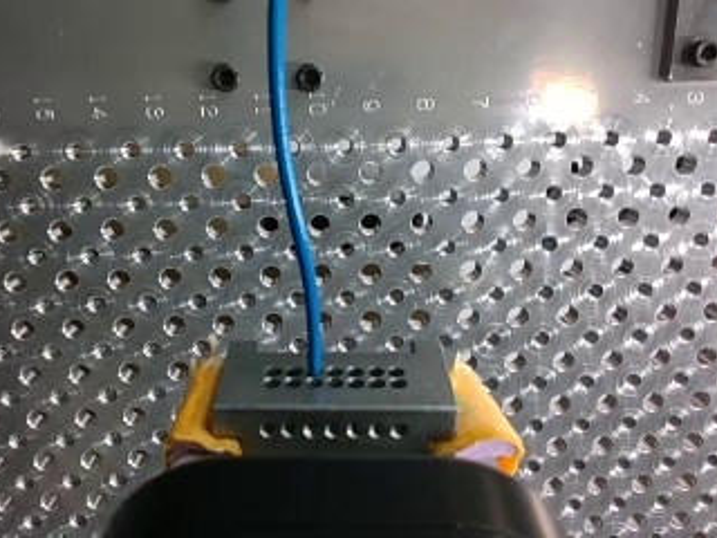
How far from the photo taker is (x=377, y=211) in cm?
26.3

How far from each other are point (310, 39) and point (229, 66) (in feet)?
0.100

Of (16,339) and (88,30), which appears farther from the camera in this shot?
(16,339)

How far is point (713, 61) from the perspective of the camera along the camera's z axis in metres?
0.249

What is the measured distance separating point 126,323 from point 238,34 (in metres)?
0.122

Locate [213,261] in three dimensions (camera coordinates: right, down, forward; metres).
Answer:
(-0.057, -0.003, 0.264)

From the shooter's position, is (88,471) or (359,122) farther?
(88,471)

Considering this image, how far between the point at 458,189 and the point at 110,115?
133mm

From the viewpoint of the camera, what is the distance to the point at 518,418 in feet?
0.960

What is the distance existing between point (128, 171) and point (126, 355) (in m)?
0.075

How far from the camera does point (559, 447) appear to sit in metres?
0.300

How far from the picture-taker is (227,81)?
0.246 m

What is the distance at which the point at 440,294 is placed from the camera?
0.277m

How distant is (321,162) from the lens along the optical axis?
0.257 meters

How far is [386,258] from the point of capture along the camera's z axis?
268mm

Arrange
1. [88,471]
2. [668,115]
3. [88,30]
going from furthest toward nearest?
[88,471] → [668,115] → [88,30]

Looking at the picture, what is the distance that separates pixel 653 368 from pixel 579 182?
0.088 meters

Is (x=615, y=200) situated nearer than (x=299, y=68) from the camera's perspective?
No

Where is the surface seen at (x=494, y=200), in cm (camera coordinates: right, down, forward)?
(5.2, -2.6, 26.6)

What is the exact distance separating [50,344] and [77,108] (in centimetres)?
9.5

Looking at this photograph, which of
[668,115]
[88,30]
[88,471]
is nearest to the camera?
[88,30]

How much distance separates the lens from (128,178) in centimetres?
25.3

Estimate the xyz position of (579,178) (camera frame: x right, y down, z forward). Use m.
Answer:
(0.084, -0.035, 0.265)
